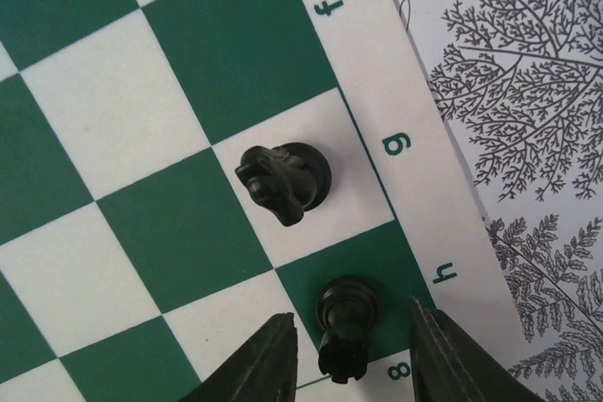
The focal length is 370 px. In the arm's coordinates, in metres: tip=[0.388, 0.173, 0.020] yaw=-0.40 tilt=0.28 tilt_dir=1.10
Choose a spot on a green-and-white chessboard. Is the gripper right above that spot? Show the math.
Green-and-white chessboard: at (147, 267)
Going straight down, the gripper lands at: (360, 332)
Gap right in the image ≈ -0.060 m
Gap up in the image ≈ 0.015 m
Image right, in the arm's axes = (cos(yaw), sin(yaw)) = (cos(-0.40), sin(-0.40)) = (0.921, -0.389)
Image up, in the arm's axes = (-sin(yaw), cos(yaw)) = (0.389, 0.921)
Move = gap right · image right + gap up · image up = -0.060 · (0.921, -0.389) + 0.015 · (0.389, 0.921) = (-0.049, 0.037) m
Goal = tip + move = (0.388, 0.173) + (-0.049, 0.037) = (0.339, 0.210) m
Length of the move = √((-0.049)² + 0.037²) = 0.061 m
Lined up (within 0.02 m)? 0.061 ≥ 0.02, so no
